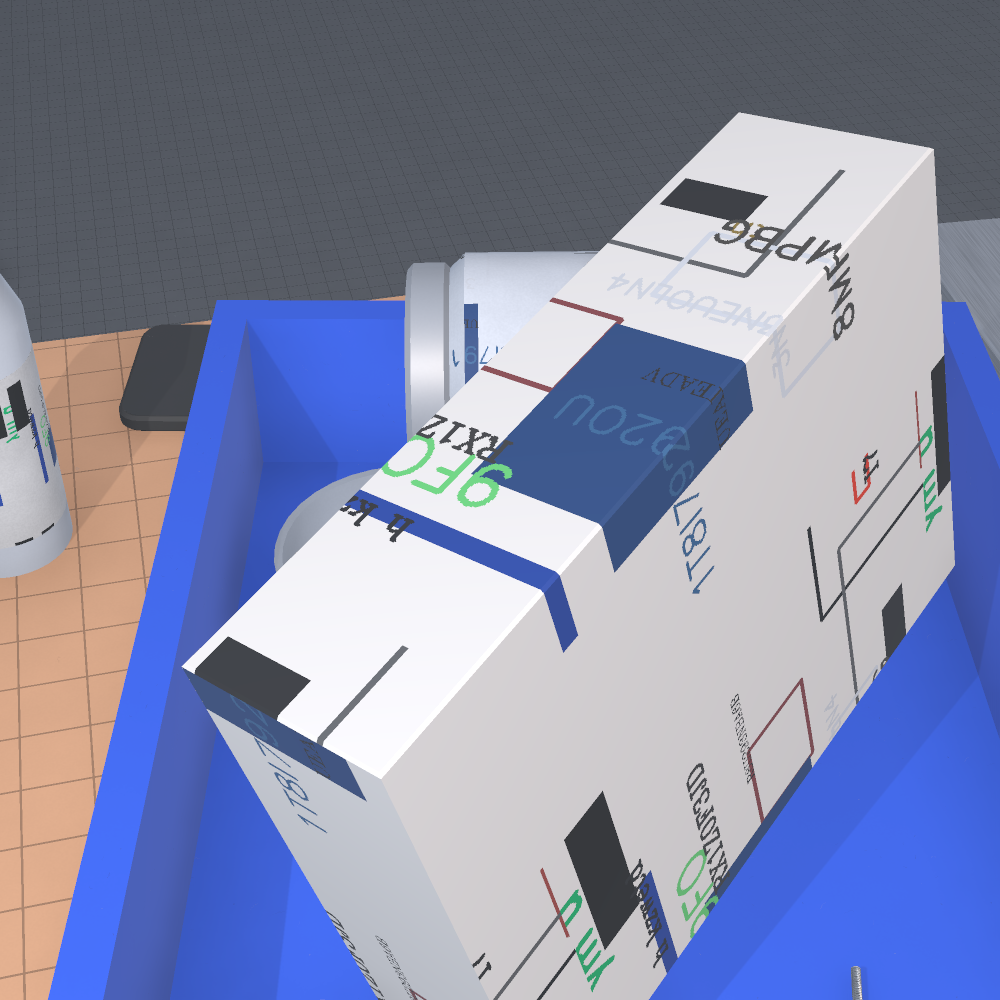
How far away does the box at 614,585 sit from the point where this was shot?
I'd estimate 34.0 cm.
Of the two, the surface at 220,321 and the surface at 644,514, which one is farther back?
Probably the surface at 220,321.
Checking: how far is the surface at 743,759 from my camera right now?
The surface at 743,759 sits about 42.1 cm away.
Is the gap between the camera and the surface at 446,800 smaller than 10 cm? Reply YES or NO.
NO
